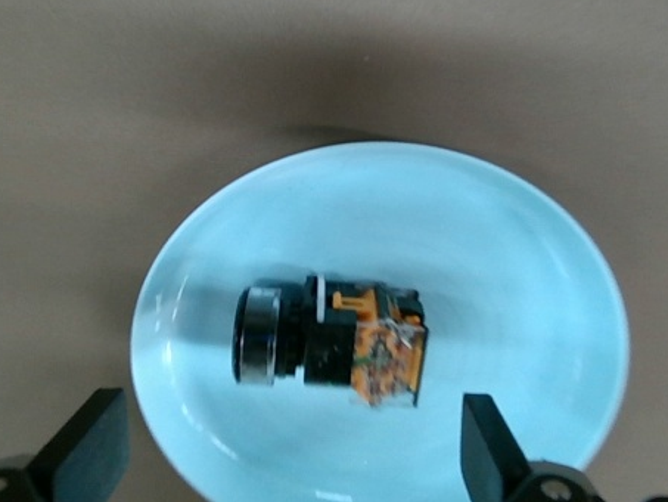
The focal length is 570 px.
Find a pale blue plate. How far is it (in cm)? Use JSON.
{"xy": [319, 470], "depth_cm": 24.9}
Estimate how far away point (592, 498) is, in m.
0.103
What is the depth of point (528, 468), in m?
0.116
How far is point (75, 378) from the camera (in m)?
0.239
